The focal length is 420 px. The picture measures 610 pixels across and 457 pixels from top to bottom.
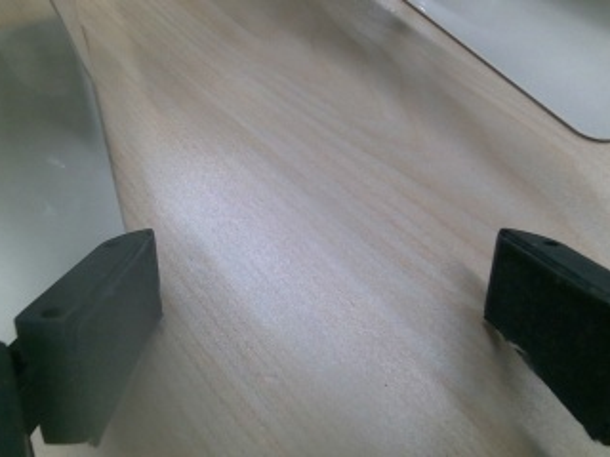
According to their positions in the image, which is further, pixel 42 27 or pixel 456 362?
pixel 42 27

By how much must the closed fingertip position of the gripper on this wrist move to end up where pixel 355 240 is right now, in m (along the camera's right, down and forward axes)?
(0.010, -0.003, 0.000)

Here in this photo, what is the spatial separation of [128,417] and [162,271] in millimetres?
35

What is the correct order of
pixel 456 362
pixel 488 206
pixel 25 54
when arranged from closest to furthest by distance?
1. pixel 456 362
2. pixel 488 206
3. pixel 25 54

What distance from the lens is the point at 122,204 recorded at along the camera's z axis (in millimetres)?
116

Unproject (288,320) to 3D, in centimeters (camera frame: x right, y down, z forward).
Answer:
(-0.4, 2.3, 10.1)

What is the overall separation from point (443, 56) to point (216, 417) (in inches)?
5.38

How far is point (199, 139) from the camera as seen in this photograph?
0.419 ft

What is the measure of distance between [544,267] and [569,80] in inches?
4.06

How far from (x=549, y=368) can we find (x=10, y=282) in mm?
122

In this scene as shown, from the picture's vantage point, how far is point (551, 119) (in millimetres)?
135

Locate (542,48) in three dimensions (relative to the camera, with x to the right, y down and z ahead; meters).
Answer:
(0.084, -0.064, 0.150)

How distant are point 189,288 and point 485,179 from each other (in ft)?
0.292

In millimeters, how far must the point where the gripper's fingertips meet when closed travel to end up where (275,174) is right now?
27

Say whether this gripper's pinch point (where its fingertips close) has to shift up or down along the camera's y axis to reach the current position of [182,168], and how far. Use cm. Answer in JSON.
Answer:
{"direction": "up", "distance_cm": 2.4}

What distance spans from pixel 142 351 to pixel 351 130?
87 mm

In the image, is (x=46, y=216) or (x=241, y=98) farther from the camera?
(x=241, y=98)

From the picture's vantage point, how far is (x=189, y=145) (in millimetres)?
127

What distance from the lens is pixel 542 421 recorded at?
0.092 m

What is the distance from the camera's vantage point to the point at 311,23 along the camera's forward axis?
15.6 cm

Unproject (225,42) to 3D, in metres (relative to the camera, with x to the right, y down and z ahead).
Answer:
(-0.029, -0.068, 0.150)

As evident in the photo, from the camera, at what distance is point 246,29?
154 millimetres

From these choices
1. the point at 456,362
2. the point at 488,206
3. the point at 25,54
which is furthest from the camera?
the point at 25,54

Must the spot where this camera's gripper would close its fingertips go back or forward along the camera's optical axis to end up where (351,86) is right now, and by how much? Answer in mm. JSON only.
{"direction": "forward", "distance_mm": 27}

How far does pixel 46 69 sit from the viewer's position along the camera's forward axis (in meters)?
0.141

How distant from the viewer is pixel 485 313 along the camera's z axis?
0.339 ft
